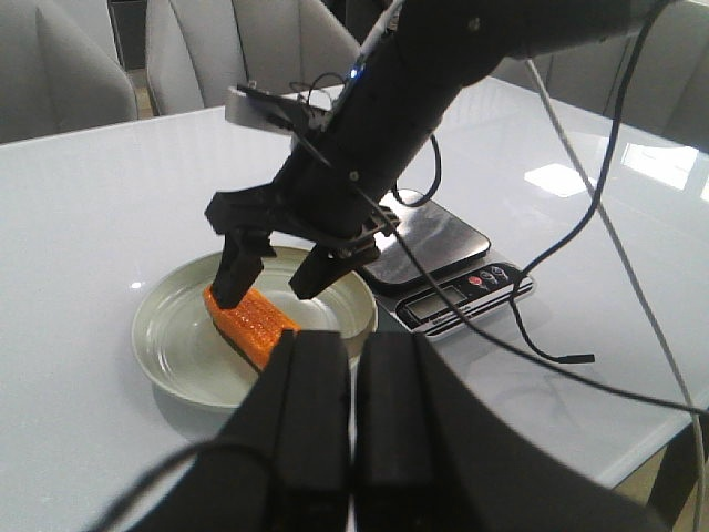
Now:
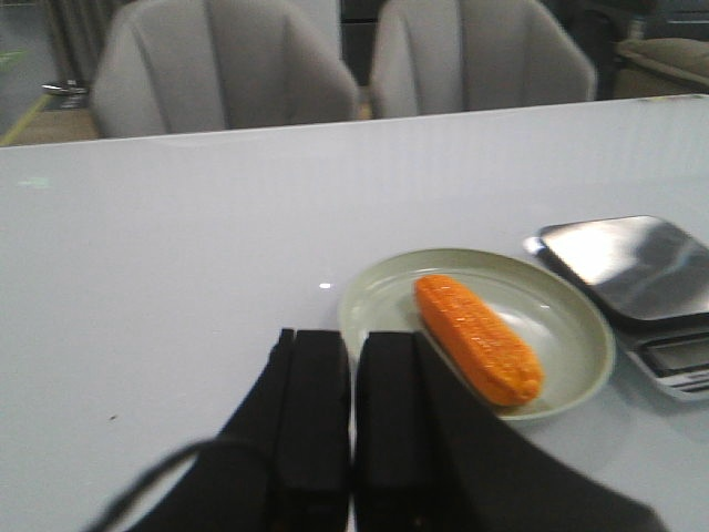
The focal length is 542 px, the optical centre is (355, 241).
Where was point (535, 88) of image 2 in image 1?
[313, 67]
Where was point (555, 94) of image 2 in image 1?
[332, 72]
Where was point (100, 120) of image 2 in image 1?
out of view
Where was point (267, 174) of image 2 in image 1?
[38, 195]
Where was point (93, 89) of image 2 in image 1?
out of view
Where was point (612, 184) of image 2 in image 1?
hidden
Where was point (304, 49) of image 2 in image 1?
[62, 46]
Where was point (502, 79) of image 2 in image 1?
[281, 60]
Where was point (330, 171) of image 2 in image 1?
[111, 181]
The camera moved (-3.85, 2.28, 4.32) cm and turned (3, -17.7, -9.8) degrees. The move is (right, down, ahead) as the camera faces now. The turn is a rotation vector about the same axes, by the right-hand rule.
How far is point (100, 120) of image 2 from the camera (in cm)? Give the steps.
Same point in image 1: out of view, so can't triangulate
Depth ≈ 94.3 cm
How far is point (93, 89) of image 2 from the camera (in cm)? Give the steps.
Same point in image 1: out of view, so can't triangulate
Depth ≈ 94.8 cm
